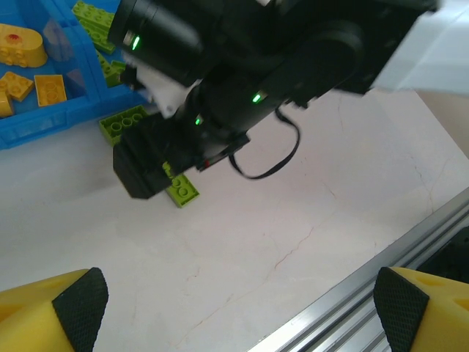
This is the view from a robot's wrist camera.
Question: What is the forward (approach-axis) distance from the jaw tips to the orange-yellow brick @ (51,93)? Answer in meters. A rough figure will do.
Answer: 0.30 meters from the fingertips.

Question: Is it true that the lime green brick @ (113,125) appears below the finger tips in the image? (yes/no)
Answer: No.

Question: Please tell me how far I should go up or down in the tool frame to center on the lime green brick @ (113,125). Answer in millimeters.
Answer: The gripper should go 31 millimeters down.

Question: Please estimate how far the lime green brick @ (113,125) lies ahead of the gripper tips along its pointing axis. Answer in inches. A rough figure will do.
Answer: 12 inches forward.

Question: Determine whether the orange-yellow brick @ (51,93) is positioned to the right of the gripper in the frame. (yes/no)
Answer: No.

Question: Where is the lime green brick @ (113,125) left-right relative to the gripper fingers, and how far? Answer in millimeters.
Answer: It's 163 millimeters left.

